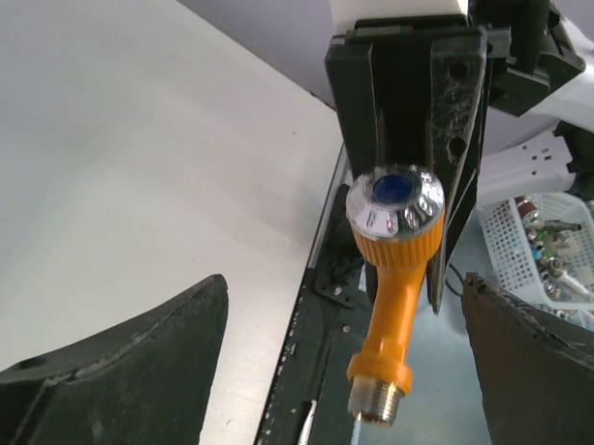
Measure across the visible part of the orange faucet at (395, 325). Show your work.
Real size ≈ 10.0 cm
Opposite edges: (395, 166), (395, 414)
Apparent size = 414 - 166 = 248 px
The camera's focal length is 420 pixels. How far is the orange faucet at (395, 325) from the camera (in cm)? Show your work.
Distance = focal length * real size / apparent size = 420 * 10.0 / 248 = 16.9 cm
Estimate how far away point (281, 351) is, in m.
0.513
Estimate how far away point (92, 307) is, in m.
0.413
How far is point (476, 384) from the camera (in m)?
0.685
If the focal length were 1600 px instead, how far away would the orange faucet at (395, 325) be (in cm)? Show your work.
Distance = focal length * real size / apparent size = 1600 * 10.0 / 248 = 64.5 cm
